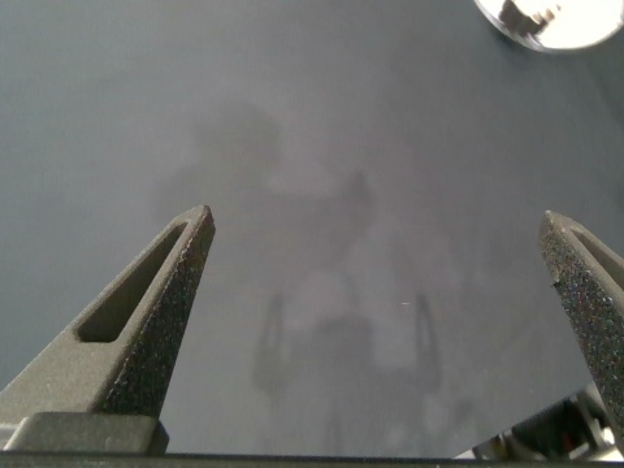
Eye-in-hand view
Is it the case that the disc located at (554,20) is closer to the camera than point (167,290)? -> no
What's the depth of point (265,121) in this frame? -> approx. 12.8 inches
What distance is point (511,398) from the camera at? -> approx. 11.5 inches
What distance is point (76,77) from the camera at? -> approx. 13.1 inches
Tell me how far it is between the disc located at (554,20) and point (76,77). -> approx. 15.0 inches
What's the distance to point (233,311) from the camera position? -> approx. 12.0 inches
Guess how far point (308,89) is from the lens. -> approx. 12.9 inches
